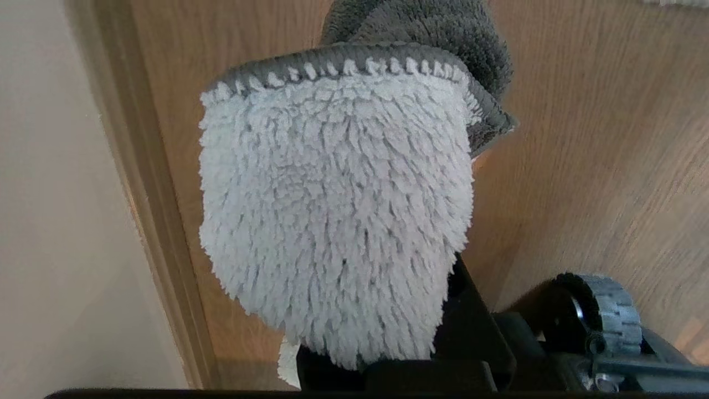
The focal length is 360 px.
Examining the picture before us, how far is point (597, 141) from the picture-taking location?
1.445ft

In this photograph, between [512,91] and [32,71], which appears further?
[512,91]

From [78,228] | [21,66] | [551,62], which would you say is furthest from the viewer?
[551,62]

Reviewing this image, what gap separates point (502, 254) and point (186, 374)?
1.843ft

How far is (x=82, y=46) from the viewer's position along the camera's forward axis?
12.90 inches

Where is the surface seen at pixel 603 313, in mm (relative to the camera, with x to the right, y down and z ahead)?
(317, 137, 454)

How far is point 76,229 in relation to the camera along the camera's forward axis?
0.349 metres

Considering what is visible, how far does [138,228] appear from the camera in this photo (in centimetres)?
44.5

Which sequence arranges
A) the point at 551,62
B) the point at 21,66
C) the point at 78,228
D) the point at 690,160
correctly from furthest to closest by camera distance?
the point at 690,160 → the point at 551,62 → the point at 78,228 → the point at 21,66

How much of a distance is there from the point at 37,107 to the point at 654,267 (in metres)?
0.778

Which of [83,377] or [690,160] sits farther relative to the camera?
[690,160]

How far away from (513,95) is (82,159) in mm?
458

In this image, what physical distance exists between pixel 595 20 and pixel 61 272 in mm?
580

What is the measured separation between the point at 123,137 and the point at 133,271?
169mm

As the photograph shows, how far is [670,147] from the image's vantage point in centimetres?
44.1

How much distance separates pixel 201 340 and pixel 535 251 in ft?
1.895

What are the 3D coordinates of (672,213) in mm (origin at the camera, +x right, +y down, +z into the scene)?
(439, 10, 491)

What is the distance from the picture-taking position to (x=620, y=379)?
38.3 cm

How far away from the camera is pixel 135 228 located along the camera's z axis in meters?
0.443

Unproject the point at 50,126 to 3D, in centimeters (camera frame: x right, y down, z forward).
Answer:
(-25.8, -6.8, 30.7)

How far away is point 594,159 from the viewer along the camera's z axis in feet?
1.488

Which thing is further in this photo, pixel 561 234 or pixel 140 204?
pixel 561 234

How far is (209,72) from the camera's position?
16.09 inches
